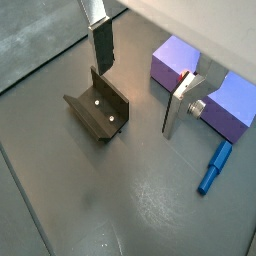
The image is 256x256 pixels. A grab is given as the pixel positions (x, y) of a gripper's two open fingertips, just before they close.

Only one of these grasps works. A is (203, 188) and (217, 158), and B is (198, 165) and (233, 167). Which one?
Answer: B

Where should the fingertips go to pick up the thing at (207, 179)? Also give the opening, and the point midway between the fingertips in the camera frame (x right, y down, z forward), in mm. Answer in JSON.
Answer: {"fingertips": [[203, 158], [224, 179]], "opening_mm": 45, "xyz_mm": [172, 60, 303]}

